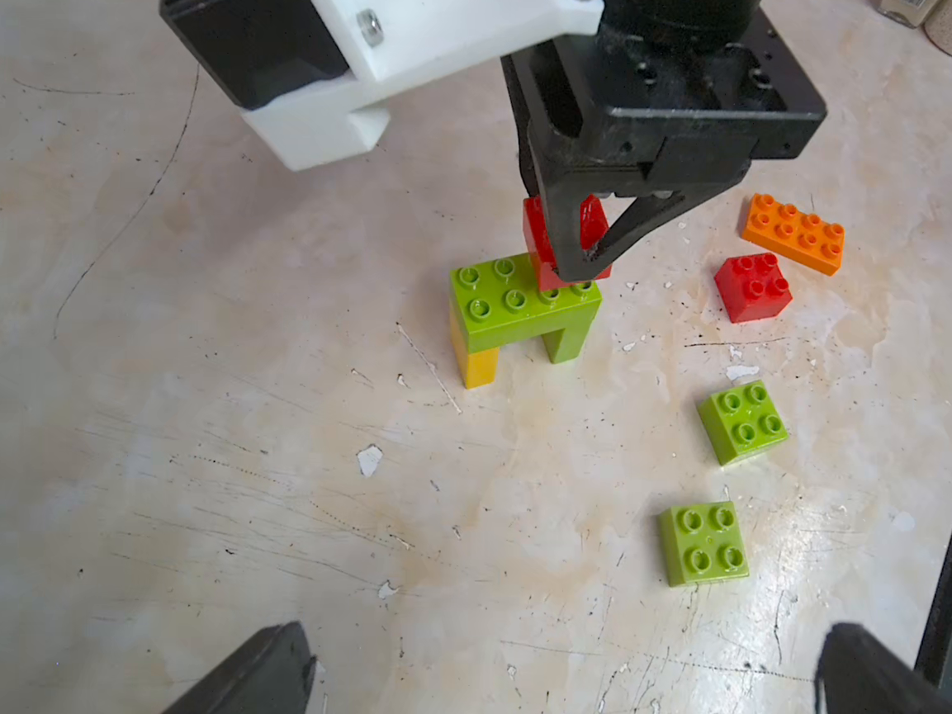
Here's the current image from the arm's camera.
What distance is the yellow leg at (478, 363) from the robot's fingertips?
0.178 m
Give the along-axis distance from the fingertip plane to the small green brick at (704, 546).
0.122 m
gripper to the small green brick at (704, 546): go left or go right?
Right
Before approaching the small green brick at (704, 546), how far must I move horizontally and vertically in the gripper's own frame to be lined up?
0.069 m to the right / 0.101 m down
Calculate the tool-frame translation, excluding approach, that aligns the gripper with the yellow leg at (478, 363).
0.036 m to the left / 0.039 m down
